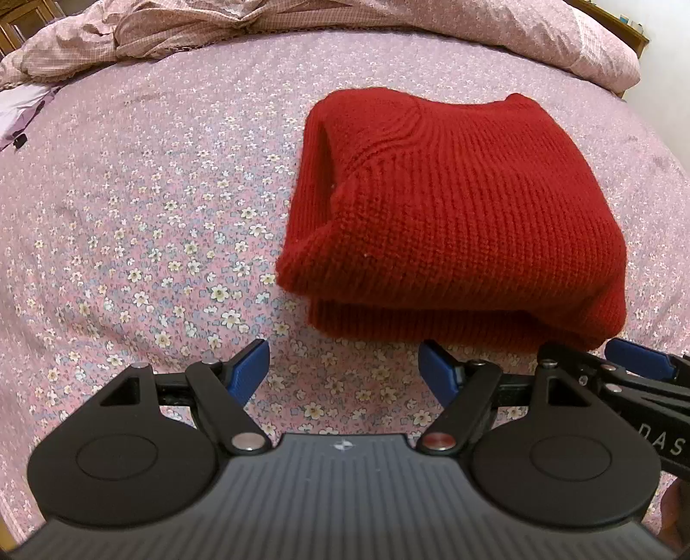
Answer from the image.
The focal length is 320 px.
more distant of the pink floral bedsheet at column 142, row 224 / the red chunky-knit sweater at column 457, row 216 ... The pink floral bedsheet
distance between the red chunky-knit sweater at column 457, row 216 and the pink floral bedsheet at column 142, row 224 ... 225 mm
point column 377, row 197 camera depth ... 111 mm
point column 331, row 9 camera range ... 465 mm
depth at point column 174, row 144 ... 276 mm
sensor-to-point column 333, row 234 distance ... 108 mm
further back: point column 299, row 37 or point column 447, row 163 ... Point column 299, row 37
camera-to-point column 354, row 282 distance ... 115 mm
